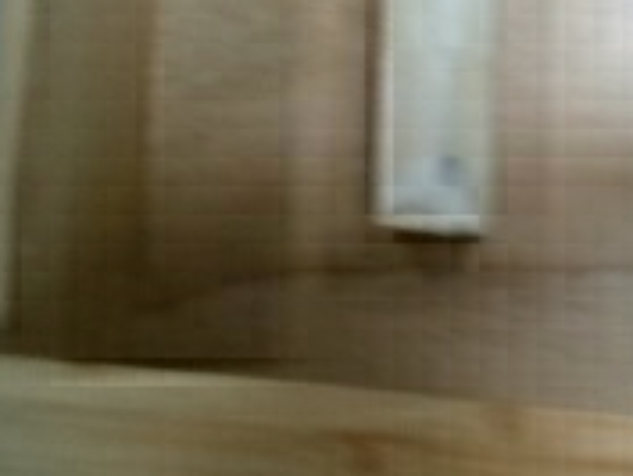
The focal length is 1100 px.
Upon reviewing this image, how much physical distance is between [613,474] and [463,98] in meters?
0.115

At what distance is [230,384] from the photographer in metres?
0.232

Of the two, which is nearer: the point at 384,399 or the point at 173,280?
the point at 384,399

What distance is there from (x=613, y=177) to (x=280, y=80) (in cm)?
10.3

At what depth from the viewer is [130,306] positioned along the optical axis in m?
0.335

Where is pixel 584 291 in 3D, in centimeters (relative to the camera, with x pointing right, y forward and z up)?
(7.8, 31.6, -1.6)

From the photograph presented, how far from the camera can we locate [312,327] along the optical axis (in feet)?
1.083

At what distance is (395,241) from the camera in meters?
0.326

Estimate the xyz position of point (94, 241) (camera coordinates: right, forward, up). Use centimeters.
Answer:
(-5.8, 30.5, -0.1)

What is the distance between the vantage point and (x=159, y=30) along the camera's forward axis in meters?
0.337

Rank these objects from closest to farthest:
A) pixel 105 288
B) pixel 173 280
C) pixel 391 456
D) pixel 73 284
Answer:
pixel 391 456 < pixel 73 284 < pixel 105 288 < pixel 173 280

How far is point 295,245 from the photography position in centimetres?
33.1

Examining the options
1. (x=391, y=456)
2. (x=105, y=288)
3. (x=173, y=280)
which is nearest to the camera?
(x=391, y=456)

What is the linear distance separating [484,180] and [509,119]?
1.48 inches

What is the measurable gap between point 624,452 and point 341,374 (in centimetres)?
12.4

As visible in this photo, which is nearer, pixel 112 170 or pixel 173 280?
pixel 112 170

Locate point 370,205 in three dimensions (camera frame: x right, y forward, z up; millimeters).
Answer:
(16, 328, 9)

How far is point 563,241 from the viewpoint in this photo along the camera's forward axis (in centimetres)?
31.7

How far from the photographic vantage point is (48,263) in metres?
0.279

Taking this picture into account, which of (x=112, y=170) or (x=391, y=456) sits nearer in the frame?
(x=391, y=456)

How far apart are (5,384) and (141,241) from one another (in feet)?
0.333

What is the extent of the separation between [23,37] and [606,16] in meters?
0.162

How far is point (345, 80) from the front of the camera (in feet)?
1.080
